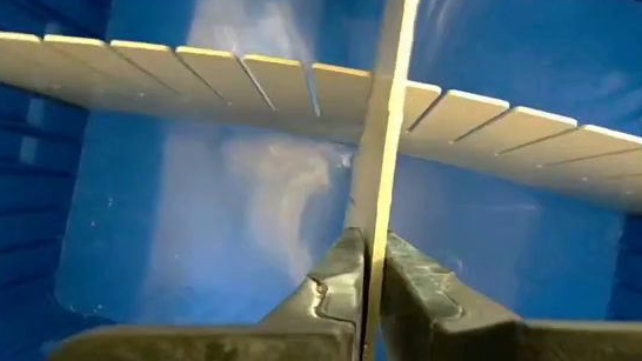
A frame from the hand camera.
**How much farther into the scene does the spot at pixel (476, 256) lie than the spot at pixel (343, 269)?**
Around 18.7 cm, I think.

**The spot at pixel (547, 286) vs the spot at pixel (374, 252): is the first one nearer the camera? (Y/N)**
N

**Can you measure the spot at pixel (343, 269) to the spot at pixel (386, 336)?**
That's roughly 2.2 cm.

